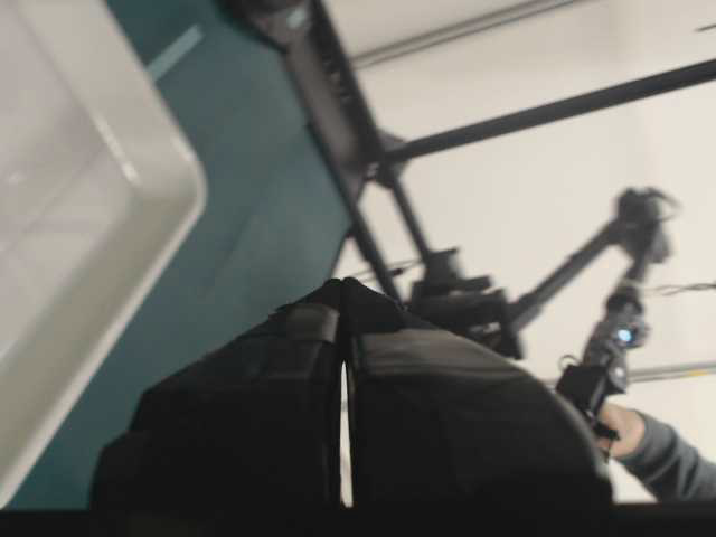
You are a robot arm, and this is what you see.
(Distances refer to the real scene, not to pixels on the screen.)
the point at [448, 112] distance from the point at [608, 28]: 0.30 m
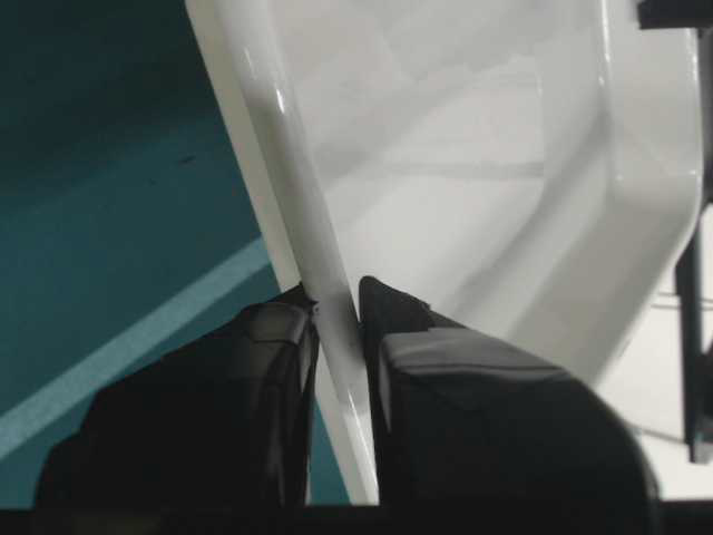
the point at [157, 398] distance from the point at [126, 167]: 0.15 m
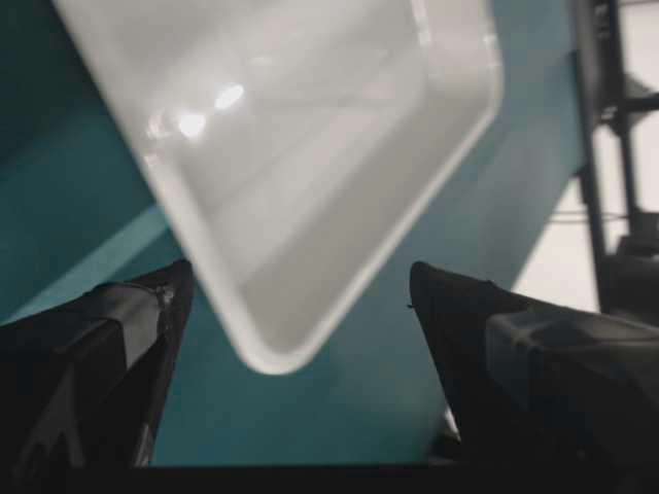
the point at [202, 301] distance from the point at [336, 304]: 0.06 m
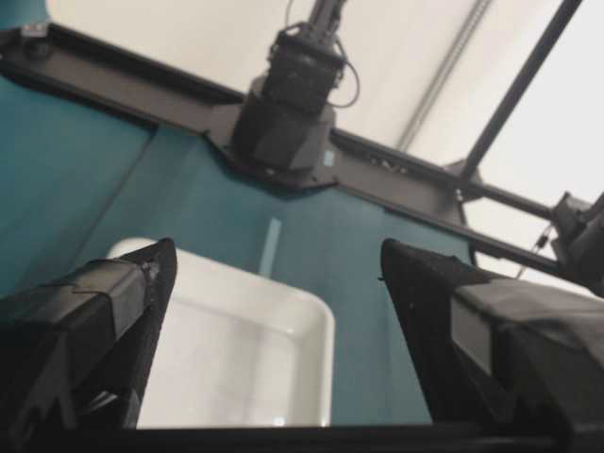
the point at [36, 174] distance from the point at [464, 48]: 0.95 m
